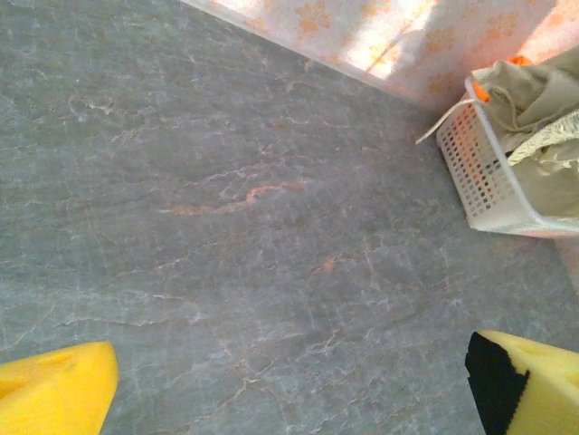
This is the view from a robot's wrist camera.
Input: Find the distance between the basket @ (479,181) and the camera. (Unit: mm) Leave out the unit.
Output: 537
Input: Find the distance between the white drawstring @ (437,124) and the camera. (Unit: mm) Leave out the unit.
Output: 601
Input: Find the distance between the surface at (62,130) and the camera. (Unit: mm) Leave out the unit.
Output: 314
Input: Find the distance between the surface at (249,264) and the camera. (Unit: mm) Leave out the unit.
Output: 346
